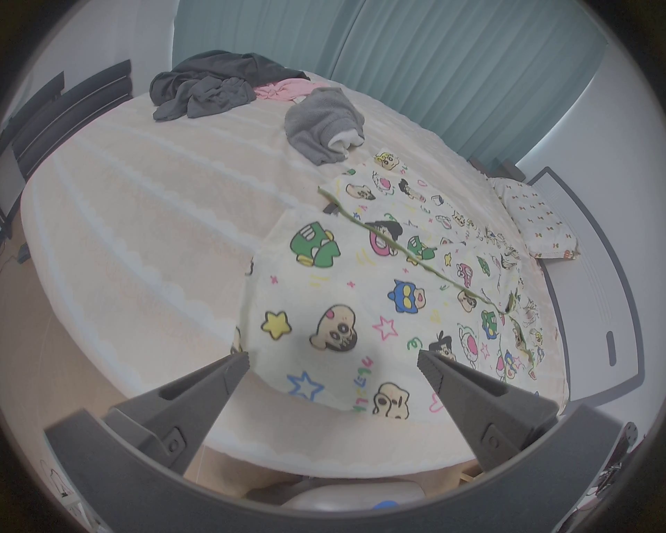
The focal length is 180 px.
The actual distance between the spot at (366, 301) and the spot at (369, 415) is close to 104 millimetres.
The spot at (366, 142) lies at roughly 373 millimetres from the camera.
Comparing the spot at (165, 261) and the spot at (343, 160), the more distant object is the spot at (343, 160).
From the viewpoint of this photo, the spot at (326, 237) is 177 millimetres away.
From the lens, the spot at (366, 301) is about 170 millimetres away.
The range from the camera to the spot at (369, 415) is 123 millimetres.
In camera coordinates, the spot at (393, 414) has a depth of 128 millimetres.
The real-world distance between the spot at (343, 160) and the spot at (366, 142) is approximately 144 millimetres.
